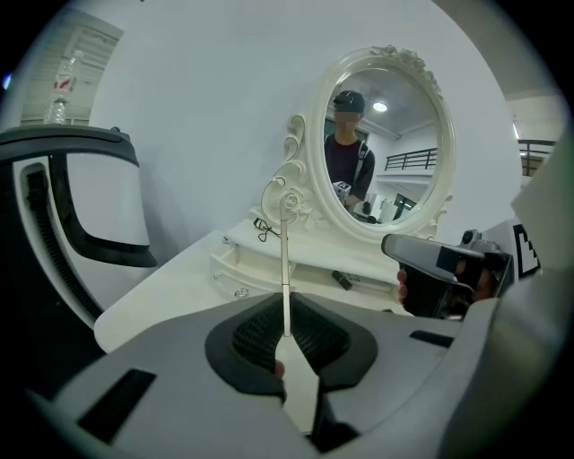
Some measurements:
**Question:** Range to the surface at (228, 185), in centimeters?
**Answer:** It's about 41.2 cm away.

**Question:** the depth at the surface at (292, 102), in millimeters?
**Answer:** 295 mm or so.

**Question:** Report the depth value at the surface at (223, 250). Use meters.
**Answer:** I'd estimate 0.371 m.

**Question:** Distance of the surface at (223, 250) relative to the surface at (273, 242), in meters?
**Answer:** Around 0.158 m.

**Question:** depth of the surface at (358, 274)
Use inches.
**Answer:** 12.3 in or so.

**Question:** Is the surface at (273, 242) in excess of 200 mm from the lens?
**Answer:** Yes

